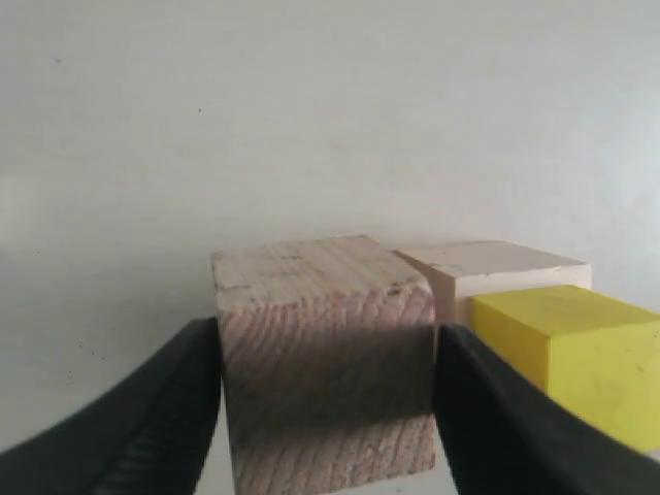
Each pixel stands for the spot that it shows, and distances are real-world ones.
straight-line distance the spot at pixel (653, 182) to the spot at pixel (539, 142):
97 millimeters.
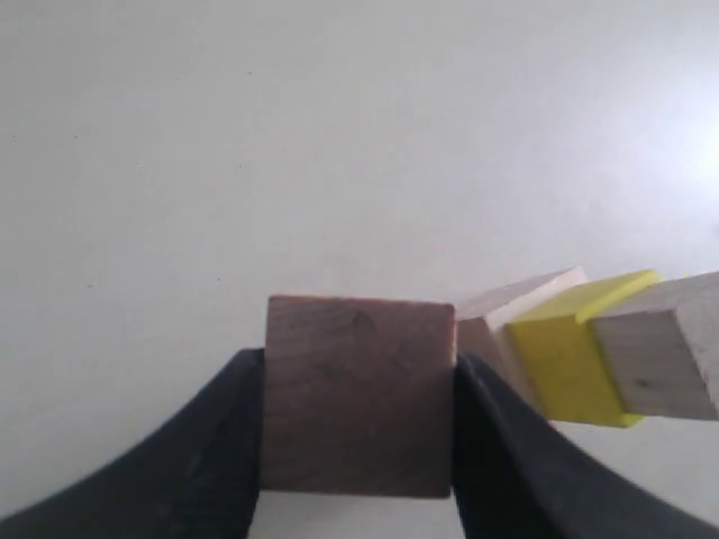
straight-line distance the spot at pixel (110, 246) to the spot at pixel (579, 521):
330 millimeters.
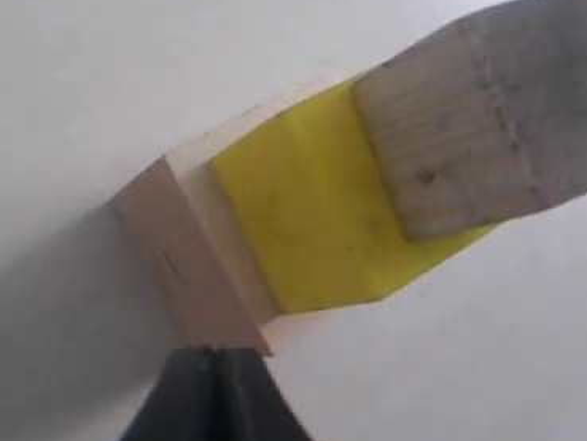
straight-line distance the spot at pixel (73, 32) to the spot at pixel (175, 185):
114 millimeters.
